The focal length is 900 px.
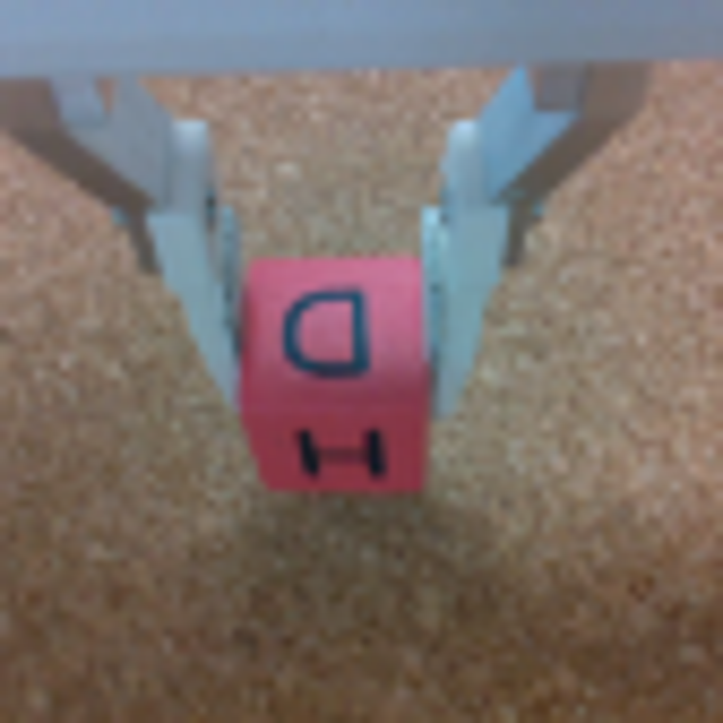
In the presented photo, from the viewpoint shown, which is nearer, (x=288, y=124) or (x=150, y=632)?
(x=150, y=632)

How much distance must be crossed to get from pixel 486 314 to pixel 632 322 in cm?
3.9

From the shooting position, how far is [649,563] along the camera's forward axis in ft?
0.68

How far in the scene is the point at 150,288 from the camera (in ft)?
0.87

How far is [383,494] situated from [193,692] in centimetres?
6.2

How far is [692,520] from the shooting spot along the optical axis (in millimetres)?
213

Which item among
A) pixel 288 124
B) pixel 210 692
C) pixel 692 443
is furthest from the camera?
pixel 288 124

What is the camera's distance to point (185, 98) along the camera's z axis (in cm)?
31.1

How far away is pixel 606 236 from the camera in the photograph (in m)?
0.26

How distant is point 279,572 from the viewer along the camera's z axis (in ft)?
0.70

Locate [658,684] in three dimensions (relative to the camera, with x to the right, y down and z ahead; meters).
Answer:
(0.061, 0.068, 0.193)

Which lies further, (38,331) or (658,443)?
(38,331)

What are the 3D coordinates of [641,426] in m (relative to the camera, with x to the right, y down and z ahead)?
(0.068, 0.016, 0.228)

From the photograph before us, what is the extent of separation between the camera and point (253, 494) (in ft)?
0.74

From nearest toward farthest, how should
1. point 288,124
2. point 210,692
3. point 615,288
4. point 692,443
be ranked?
point 210,692, point 692,443, point 615,288, point 288,124

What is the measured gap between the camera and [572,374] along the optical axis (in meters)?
0.24

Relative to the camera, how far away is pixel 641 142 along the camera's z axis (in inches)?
11.15

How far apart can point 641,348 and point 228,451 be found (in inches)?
4.40

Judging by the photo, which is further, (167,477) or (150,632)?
(167,477)

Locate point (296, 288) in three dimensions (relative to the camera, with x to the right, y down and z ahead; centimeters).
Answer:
(-1.5, -1.6, 18.8)

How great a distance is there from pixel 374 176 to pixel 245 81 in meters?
0.07

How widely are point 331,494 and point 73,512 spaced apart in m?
0.07
